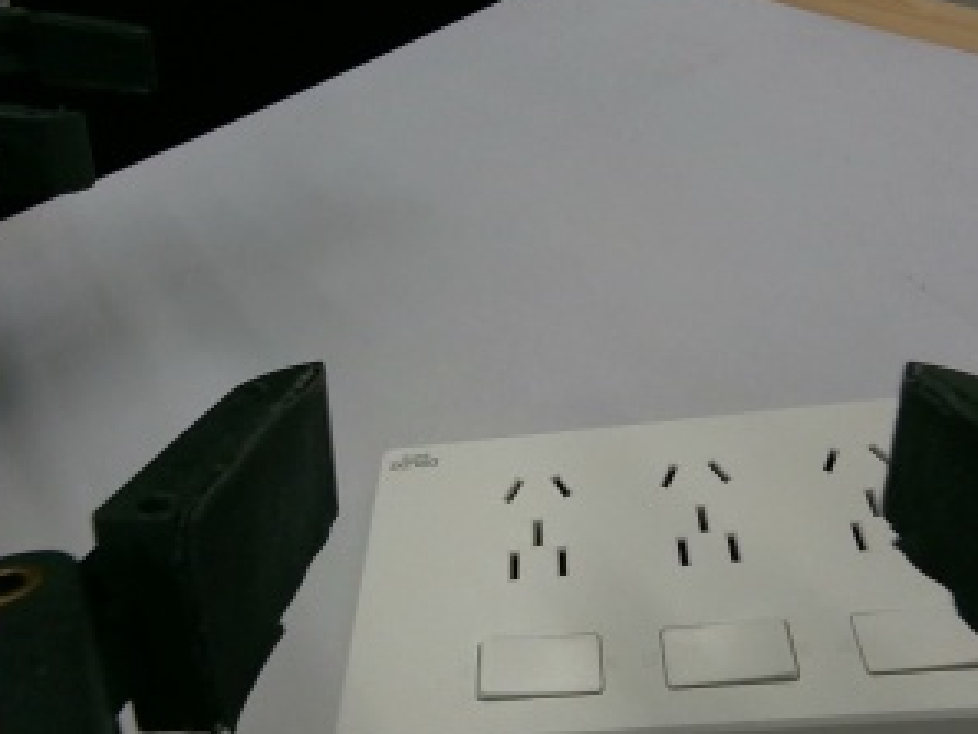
**If a curtain were drawn across the photo starting from the left edge, would the switch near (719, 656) be hidden before the centre is?**
no

**Would tapping the switch from the right move it closer to the middle of the image?**
yes

